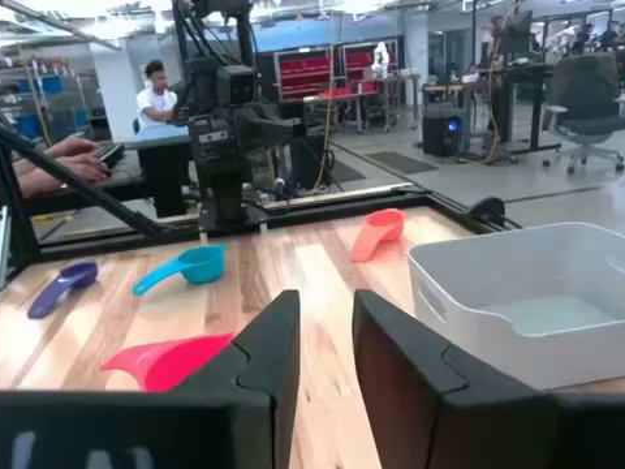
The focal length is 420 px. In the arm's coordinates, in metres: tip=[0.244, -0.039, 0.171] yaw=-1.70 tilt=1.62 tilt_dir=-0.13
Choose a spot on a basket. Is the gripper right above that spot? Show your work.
Basket: at (561, 300)
Spot straight below the gripper: below the image
Offset right in the image ≈ 0.258 m
Offset up in the image ≈ 0.300 m
Image right, in the arm's axes = (cos(yaw), sin(yaw)) = (cos(-1.70), sin(-1.70)) = (-0.129, -0.992)
Image up, in the arm's axes = (-sin(yaw), cos(yaw)) = (0.992, -0.129)
Move = offset right × image right + offset up × image up = 0.258 × (-0.129, -0.992) + 0.300 × (0.992, -0.129) = (0.264, -0.295) m
New position = tip + move = (0.244, -0.039) + (0.264, -0.295) = (0.508, -0.334) m
Length of the move = √(0.264² + (-0.295)²) = 0.396 m
Lined up (within 0.02 m)? 0.396 ≥ 0.02, so no
